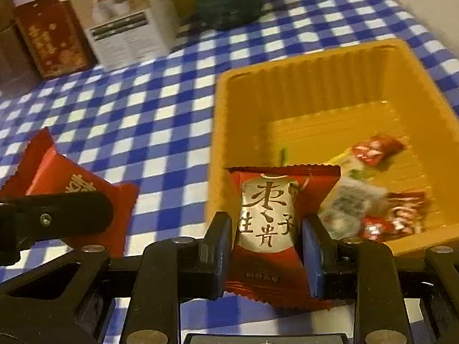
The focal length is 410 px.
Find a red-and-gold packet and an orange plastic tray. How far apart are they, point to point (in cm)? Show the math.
Red-and-gold packet: pixel (265, 270), depth ≈ 12.9 cm
Orange plastic tray: pixel (310, 105), depth ≈ 46.5 cm
Difference in the image plane ≈ 8.8 cm
Depth difference = 46.5 - 12.9 = 33.6 cm
Straight-line distance = sqrt(difference in the image plane^2 + depth difference^2) = sqrt(8.8^2 + 33.6^2) = 34.7 cm
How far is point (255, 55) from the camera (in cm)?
61.7
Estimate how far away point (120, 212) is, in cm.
18.1
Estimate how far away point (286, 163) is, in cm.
41.7
